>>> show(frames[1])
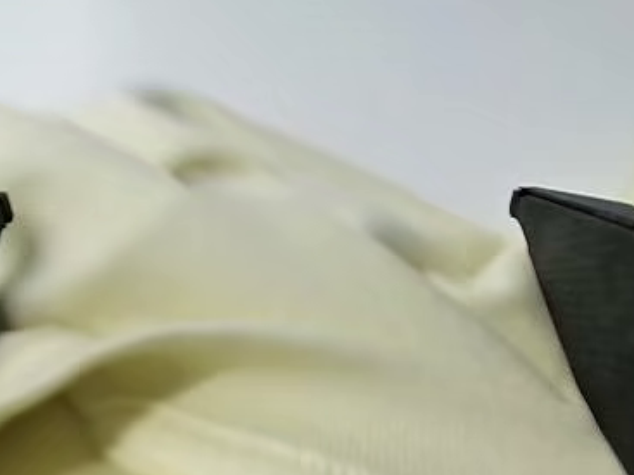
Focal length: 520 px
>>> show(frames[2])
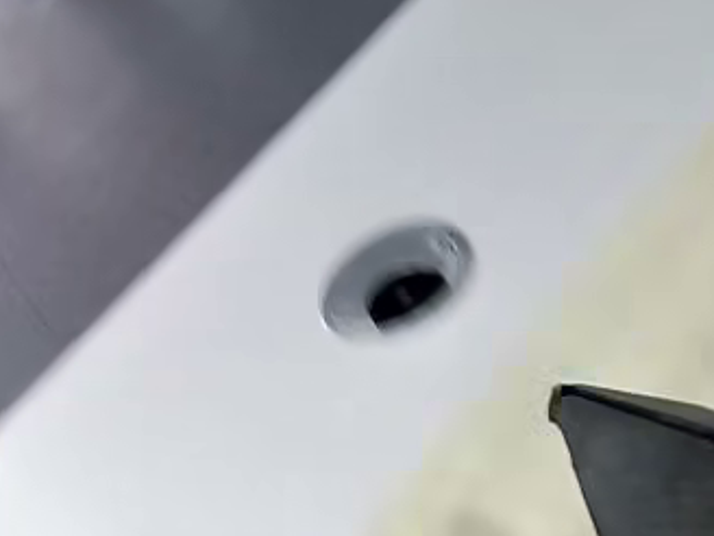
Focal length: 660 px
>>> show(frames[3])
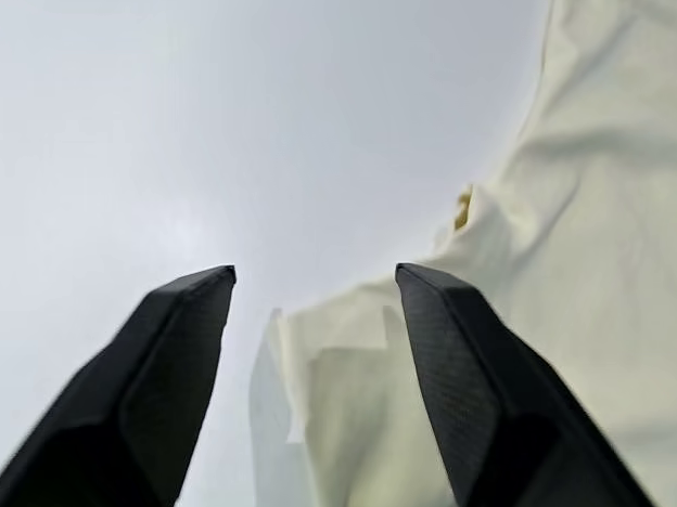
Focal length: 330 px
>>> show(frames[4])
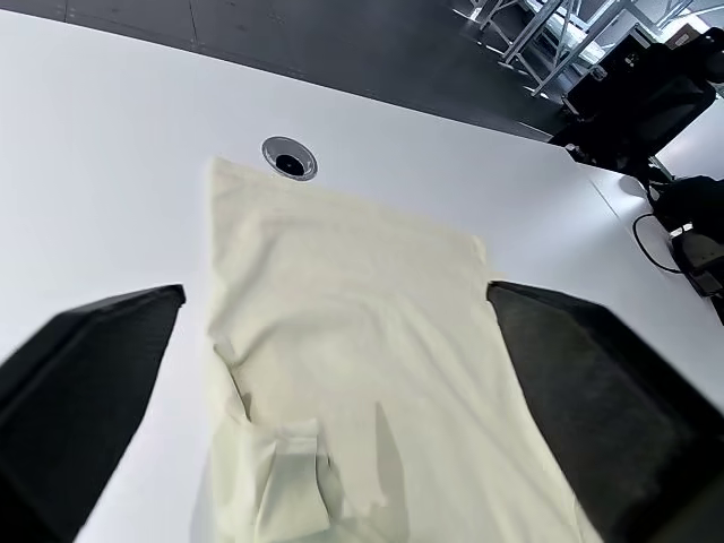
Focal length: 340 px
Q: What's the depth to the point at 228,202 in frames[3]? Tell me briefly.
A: 156 mm.
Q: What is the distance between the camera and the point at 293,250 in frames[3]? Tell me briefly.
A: Roughly 154 mm.
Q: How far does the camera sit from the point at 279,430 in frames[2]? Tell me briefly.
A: Roughly 284 mm from the viewpoint.
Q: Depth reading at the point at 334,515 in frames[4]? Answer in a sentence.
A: That's 217 mm.
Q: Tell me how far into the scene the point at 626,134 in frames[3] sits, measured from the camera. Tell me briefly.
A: About 196 mm.
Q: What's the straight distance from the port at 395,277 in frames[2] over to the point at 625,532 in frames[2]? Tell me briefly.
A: Around 237 mm, point to point.
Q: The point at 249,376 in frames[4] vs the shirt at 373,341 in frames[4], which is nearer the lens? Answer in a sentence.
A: The point at 249,376 in frames[4] is closer to the camera.
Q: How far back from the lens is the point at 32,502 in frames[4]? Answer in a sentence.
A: The point at 32,502 in frames[4] sits about 50 mm away.
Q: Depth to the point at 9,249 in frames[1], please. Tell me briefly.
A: 99 mm from the camera.
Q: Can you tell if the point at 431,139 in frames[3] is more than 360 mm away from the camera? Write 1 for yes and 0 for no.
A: 0
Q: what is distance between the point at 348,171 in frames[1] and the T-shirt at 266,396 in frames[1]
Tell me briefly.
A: Looks like 76 mm.
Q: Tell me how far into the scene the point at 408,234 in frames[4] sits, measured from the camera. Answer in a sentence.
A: That's 396 mm.
